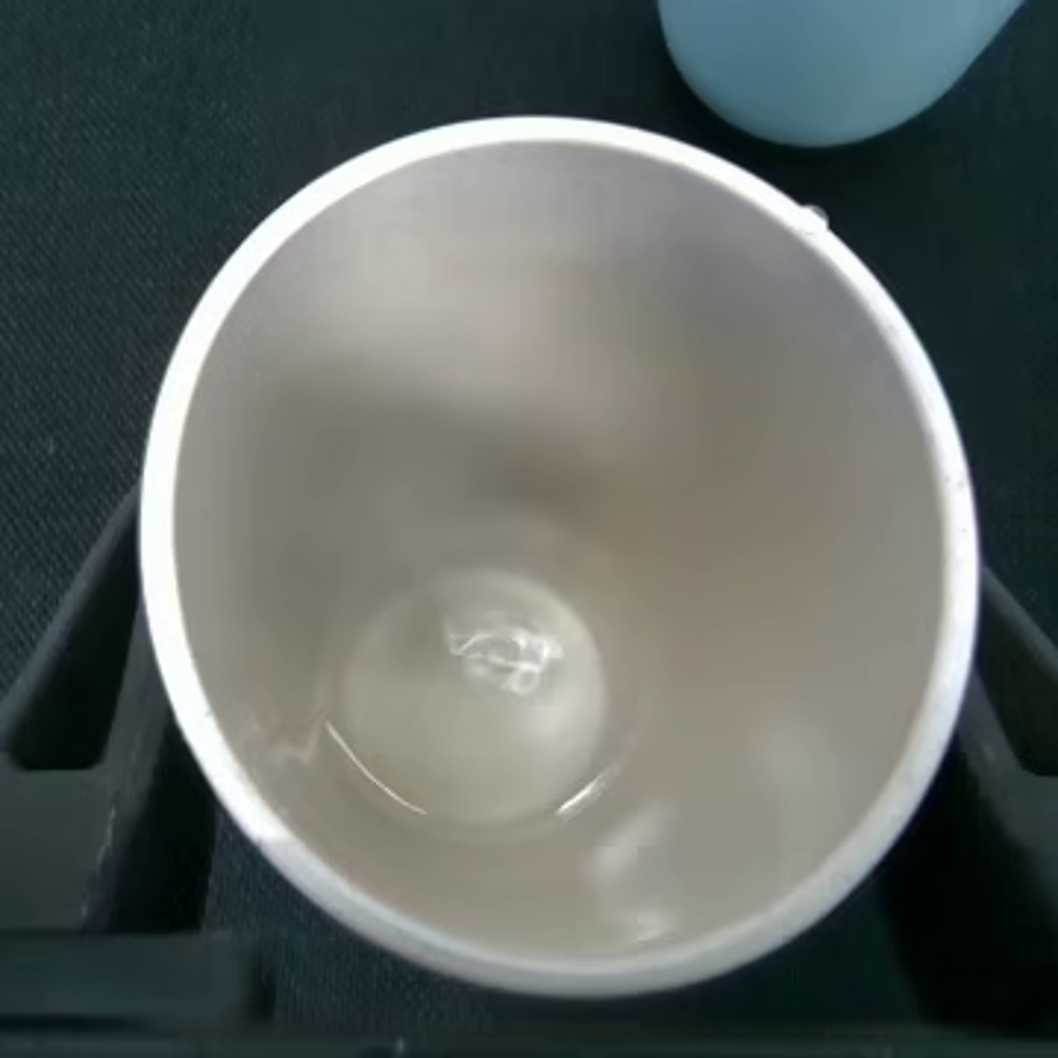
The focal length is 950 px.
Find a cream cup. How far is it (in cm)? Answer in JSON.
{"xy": [686, 354], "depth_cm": 10.3}
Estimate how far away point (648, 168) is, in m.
0.09
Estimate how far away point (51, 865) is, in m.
0.07
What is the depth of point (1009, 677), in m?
0.09
